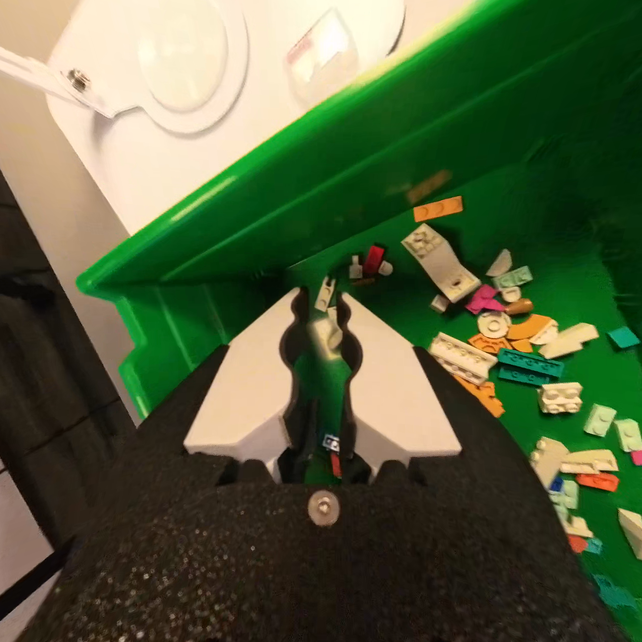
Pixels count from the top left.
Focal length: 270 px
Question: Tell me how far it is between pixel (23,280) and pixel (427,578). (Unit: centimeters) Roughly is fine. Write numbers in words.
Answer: one hundred ninety-five centimetres

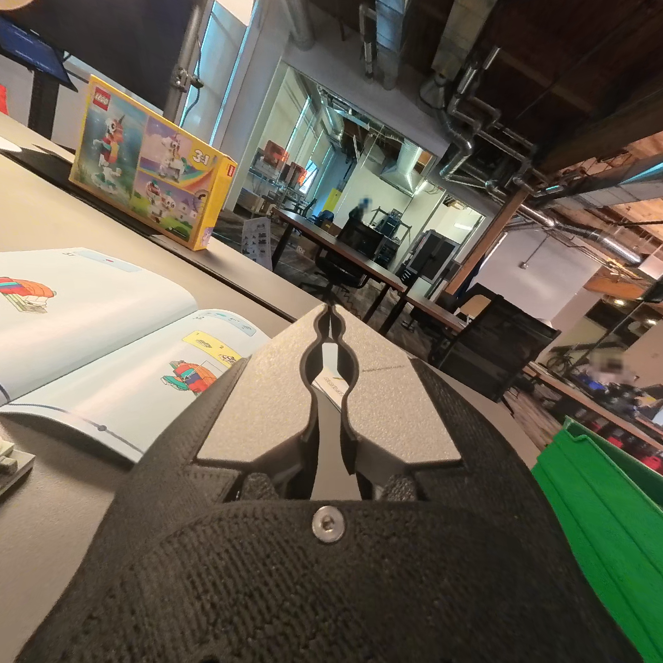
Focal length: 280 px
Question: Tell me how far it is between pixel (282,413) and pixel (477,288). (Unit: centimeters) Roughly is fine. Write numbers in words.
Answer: two hundred fifty-four centimetres

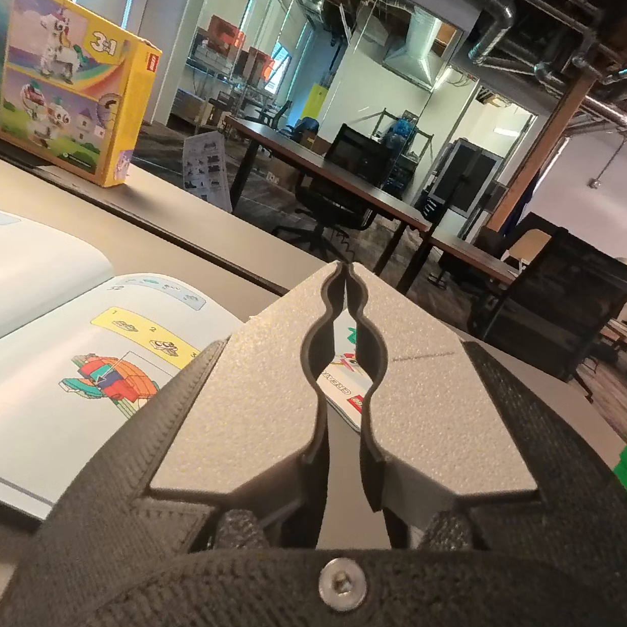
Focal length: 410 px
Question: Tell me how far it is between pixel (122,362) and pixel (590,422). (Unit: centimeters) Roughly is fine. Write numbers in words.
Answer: fifty-one centimetres

